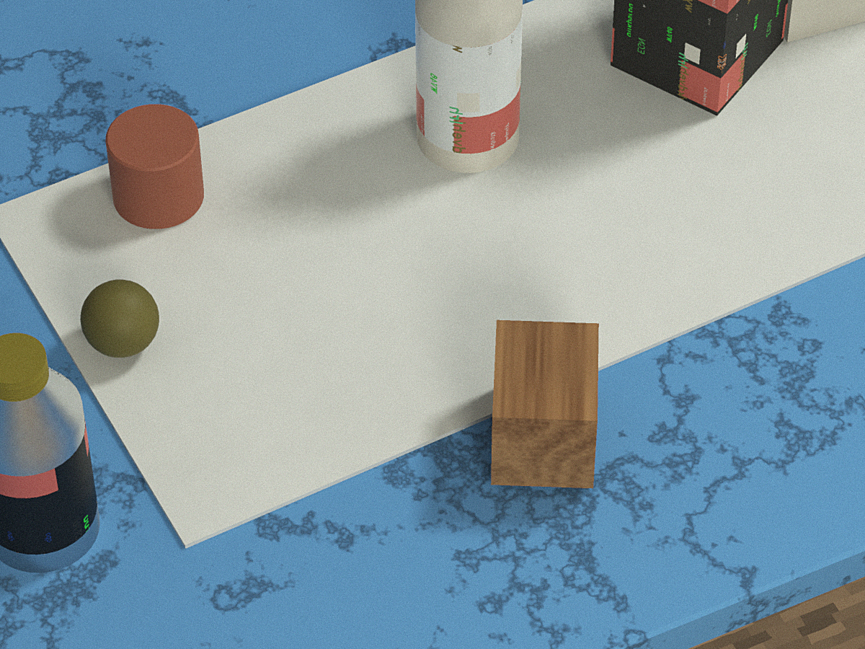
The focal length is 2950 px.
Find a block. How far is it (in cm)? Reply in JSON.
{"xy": [545, 404], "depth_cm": 141.2}
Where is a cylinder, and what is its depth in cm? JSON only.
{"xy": [155, 166], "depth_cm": 152.3}
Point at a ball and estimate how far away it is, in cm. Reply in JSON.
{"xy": [120, 318], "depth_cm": 147.1}
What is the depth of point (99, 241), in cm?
155.2
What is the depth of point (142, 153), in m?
1.529
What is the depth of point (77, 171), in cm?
158.9
